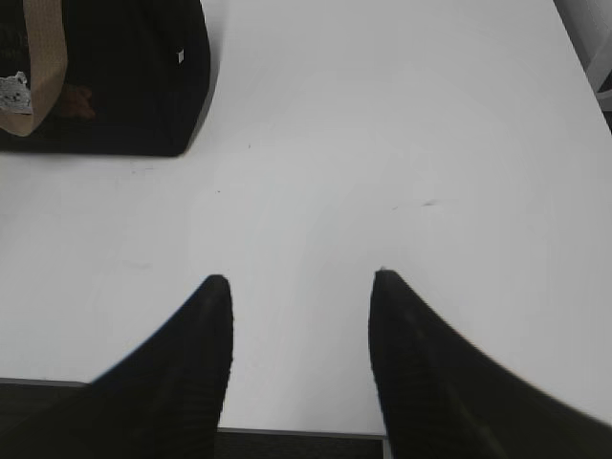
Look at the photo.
How far is the bag @ [109, 76] from my fingertips?
A. 31.4 cm
B. 10.2 cm
C. 17.9 cm
A
